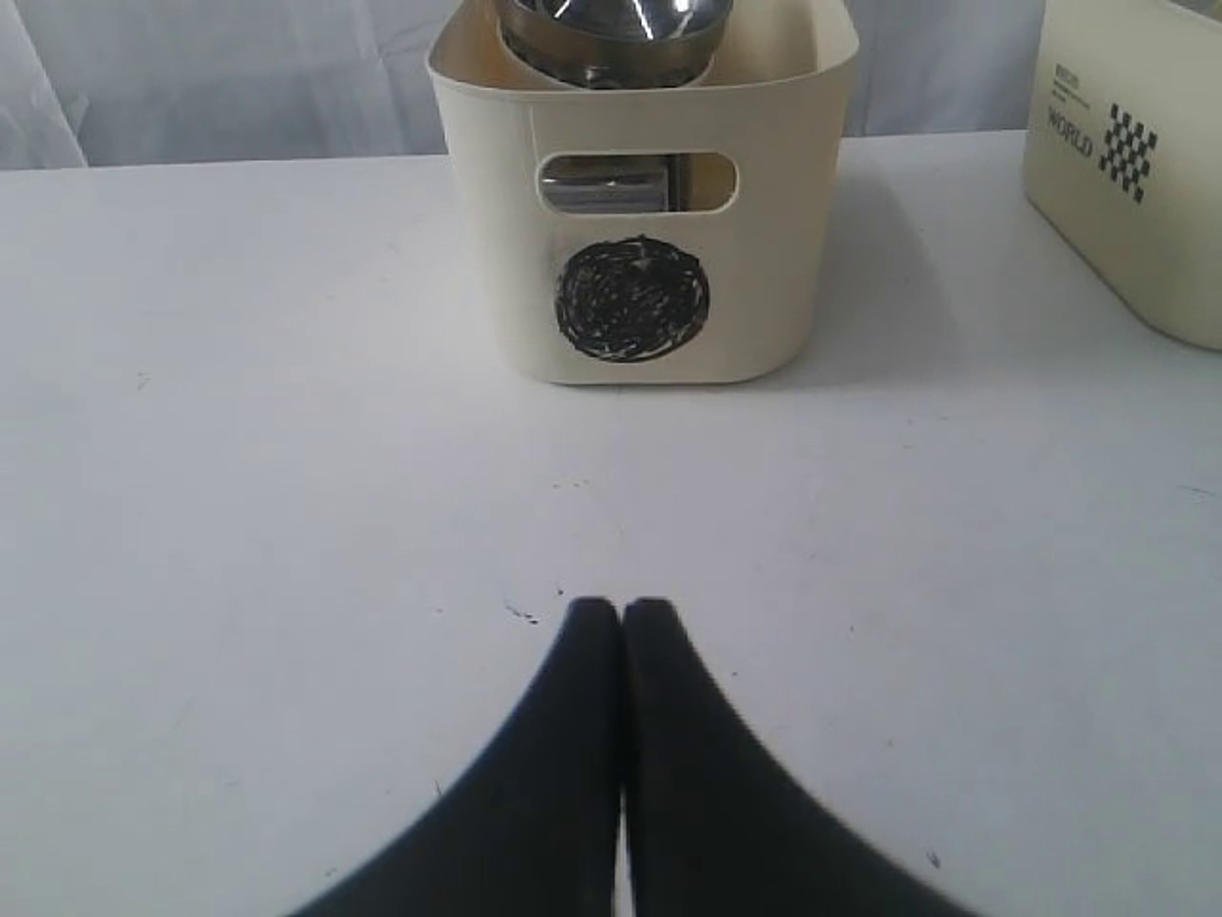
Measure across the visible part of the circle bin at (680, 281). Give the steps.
True size ≈ 15.5 cm
Opposite edges: (461, 191), (831, 191)
Size in the image = 831 - 461 = 370 px
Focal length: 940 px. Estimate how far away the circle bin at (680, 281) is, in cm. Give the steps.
Distance from the camera = focal length · true size / size in the image = 940 · 15.5 / 370 = 39.4 cm
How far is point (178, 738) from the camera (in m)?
0.293
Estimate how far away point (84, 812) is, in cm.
27.3
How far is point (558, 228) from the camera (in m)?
0.386
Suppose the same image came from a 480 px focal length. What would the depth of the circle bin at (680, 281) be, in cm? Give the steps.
Distance from the camera = focal length · true size / size in the image = 480 · 15.5 / 370 = 20.1 cm
